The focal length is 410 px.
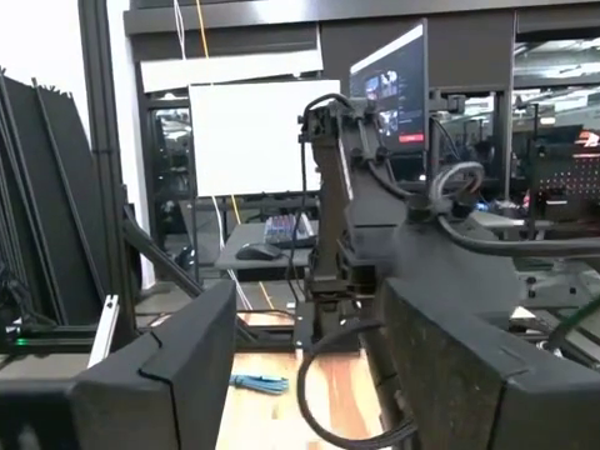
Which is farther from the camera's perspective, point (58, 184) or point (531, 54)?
point (531, 54)

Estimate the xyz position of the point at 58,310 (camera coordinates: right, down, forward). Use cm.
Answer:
(-159.5, 56.5, 254.9)

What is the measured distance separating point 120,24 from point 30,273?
2252 millimetres

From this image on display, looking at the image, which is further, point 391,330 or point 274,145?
point 274,145

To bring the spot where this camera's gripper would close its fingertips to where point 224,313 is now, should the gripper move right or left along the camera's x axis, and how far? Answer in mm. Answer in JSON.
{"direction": "left", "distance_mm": 20}

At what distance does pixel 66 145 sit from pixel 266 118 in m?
1.552

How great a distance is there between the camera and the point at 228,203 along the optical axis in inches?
139.84

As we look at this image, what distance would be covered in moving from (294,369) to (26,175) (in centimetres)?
251.3

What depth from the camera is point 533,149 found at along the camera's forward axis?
2183mm

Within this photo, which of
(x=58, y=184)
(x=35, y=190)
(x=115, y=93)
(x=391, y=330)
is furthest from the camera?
(x=58, y=184)

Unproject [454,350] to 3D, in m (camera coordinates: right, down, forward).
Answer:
(0.027, 0.022, 0.072)

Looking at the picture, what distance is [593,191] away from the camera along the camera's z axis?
219.9cm

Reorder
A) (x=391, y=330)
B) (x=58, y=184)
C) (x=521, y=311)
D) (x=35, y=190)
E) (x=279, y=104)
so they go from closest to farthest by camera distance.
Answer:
(x=391, y=330)
(x=521, y=311)
(x=35, y=190)
(x=58, y=184)
(x=279, y=104)

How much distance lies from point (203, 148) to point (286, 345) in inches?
118.13

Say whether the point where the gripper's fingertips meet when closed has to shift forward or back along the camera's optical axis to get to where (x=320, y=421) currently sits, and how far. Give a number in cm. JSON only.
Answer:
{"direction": "forward", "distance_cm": 40.8}

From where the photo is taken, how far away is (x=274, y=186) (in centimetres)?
345.4

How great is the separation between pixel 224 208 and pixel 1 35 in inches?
78.39

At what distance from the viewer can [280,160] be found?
3.410 metres

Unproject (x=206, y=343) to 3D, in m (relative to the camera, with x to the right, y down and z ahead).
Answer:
(-0.017, 0.022, 0.073)

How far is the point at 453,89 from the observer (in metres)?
3.589

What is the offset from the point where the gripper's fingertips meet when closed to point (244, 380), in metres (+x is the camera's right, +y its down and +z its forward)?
(-0.089, 0.218, 0.499)

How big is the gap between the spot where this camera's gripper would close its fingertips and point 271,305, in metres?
0.854

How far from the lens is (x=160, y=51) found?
11.418ft

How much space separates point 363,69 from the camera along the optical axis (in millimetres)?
1410

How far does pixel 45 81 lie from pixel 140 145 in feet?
3.005

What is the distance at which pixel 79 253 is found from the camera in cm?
282.3

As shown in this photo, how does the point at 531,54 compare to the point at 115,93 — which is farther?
the point at 531,54
